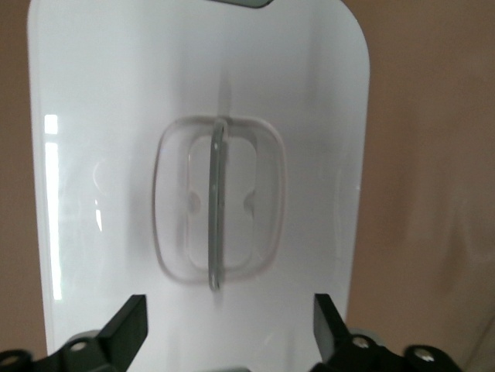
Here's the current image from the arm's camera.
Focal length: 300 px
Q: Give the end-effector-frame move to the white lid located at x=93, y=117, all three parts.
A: left by 9.4 centimetres, up by 10.7 centimetres, forward by 4.3 centimetres
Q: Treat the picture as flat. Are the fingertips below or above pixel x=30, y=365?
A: above
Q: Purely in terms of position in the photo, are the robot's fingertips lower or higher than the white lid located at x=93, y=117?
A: lower
